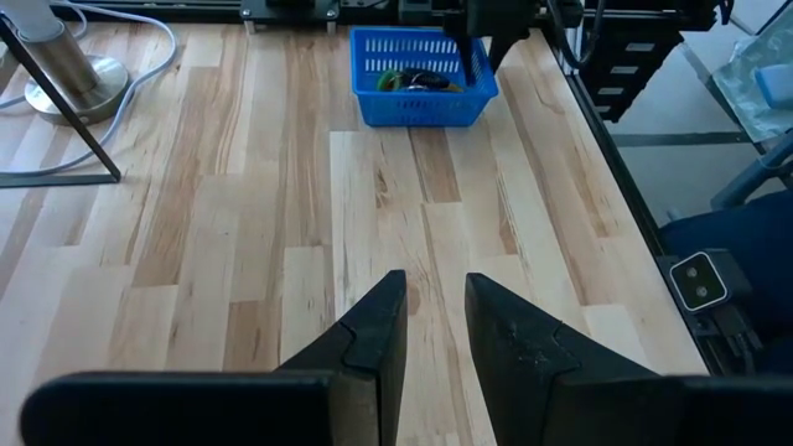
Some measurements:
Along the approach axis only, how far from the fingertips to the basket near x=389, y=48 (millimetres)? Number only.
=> 428
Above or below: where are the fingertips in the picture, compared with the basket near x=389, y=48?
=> below
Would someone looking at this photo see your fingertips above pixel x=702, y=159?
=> no
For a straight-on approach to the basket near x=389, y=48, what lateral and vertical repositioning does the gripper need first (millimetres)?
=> 23 to the left and 91 up
